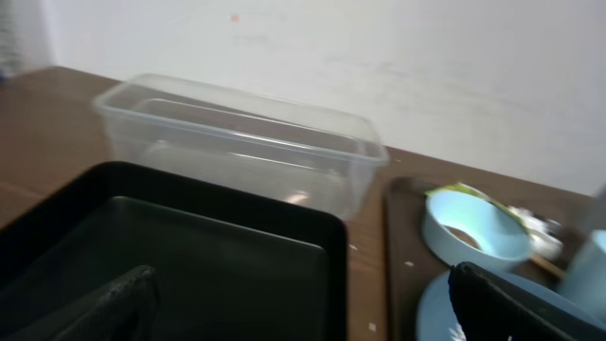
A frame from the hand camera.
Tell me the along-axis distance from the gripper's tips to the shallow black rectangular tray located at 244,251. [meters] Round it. Around 0.18 meters forward.
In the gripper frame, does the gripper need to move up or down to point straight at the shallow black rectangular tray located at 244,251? In the gripper's frame, pointing straight at the shallow black rectangular tray located at 244,251 requires the gripper to move down.
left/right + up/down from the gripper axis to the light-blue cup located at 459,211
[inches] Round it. In the gripper's own frame, pointing the fingers straight at the light-blue cup located at 459,211 calls for a shift of 8 inches right and 6 inches down.
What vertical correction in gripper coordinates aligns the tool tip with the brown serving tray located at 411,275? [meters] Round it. In the gripper's frame, the vertical correction needed to align with the brown serving tray located at 411,275 is 0.18 meters down.
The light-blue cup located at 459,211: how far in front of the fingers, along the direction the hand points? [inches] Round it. 11 inches in the pointing direction.
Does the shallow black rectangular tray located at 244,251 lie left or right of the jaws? Easy: left.
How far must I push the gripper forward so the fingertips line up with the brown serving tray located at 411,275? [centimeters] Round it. Approx. 18 centimeters.
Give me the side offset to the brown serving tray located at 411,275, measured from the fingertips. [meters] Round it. From here, 0.12 meters right.
